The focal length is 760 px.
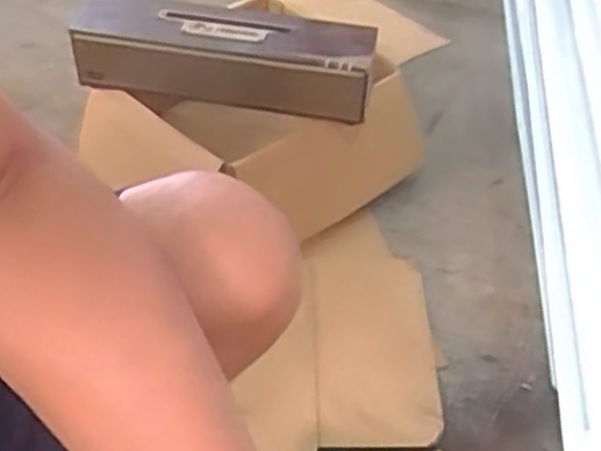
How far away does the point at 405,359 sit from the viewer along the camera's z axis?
2.812 feet

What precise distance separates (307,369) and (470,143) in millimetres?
482

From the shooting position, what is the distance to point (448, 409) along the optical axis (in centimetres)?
82.9

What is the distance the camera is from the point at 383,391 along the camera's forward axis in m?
0.823

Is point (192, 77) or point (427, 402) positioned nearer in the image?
point (427, 402)

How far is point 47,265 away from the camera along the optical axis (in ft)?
1.095

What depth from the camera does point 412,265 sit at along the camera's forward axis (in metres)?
0.962

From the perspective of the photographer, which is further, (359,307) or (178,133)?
(178,133)

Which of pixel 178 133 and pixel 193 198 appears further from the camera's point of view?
pixel 178 133

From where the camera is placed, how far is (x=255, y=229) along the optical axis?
0.423 meters

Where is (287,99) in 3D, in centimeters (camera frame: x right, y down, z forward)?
(-1.6, -16.0, 95.5)

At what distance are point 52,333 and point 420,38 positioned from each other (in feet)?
2.931

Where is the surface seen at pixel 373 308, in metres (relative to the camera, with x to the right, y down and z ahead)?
(0.087, 0.098, 0.905)

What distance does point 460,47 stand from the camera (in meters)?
1.338

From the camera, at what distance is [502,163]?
1.121 m

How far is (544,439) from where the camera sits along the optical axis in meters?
0.813

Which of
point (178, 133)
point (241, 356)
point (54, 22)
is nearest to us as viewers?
point (241, 356)

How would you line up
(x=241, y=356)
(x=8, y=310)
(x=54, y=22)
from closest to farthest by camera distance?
1. (x=8, y=310)
2. (x=241, y=356)
3. (x=54, y=22)

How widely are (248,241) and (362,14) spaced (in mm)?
847

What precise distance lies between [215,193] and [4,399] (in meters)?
0.157

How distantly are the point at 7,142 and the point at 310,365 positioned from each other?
0.566 m

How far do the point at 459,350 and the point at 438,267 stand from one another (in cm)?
12.0

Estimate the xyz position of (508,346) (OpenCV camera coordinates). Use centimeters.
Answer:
(24.4, 14.2, 89.3)
